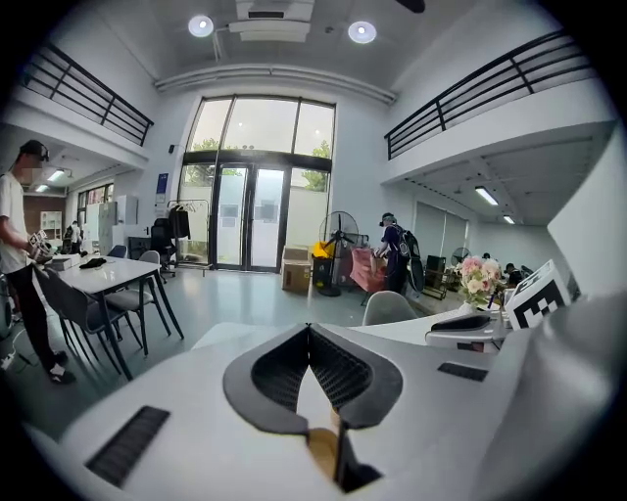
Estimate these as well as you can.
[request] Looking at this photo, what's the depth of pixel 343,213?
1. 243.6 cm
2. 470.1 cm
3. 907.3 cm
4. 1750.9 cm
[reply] 1
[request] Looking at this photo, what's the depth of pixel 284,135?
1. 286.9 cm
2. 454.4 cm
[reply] 1
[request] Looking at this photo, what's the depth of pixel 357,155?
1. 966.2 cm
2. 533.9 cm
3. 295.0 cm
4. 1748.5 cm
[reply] 3
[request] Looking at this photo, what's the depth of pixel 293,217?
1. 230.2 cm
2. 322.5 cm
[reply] 2
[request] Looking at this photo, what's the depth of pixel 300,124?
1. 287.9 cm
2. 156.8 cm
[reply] 1
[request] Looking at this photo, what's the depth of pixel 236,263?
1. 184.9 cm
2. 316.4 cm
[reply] 2
